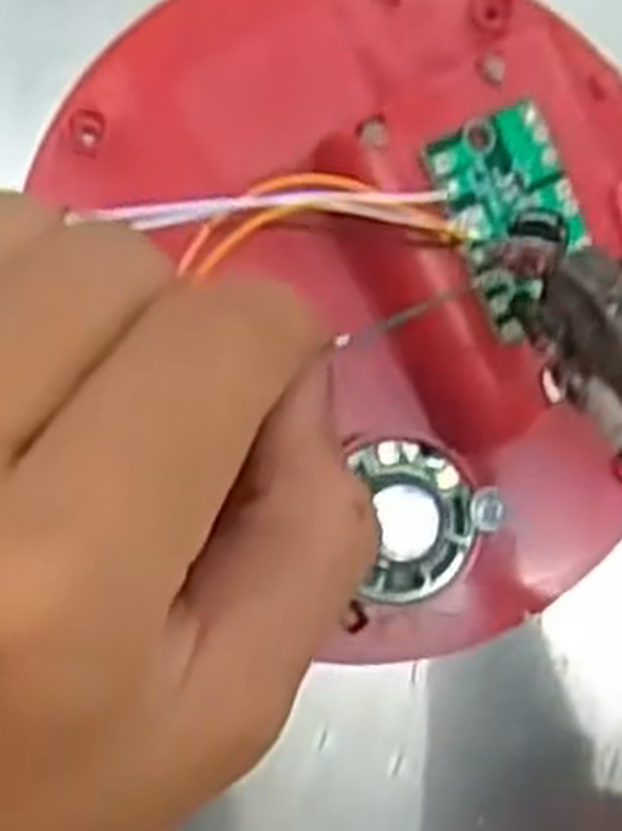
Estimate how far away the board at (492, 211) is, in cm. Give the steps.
Edge pixels: (442, 135), (524, 339)
Physical size ≈ 3.7 cm
Size in pixels = √((524 − 442)² + (339 − 135)²) = 220 px
Focal length ≈ 1270 px
Depth = focal length × physical size / size in pixels = 1270 × 3.7 / 220 = 21.4 cm
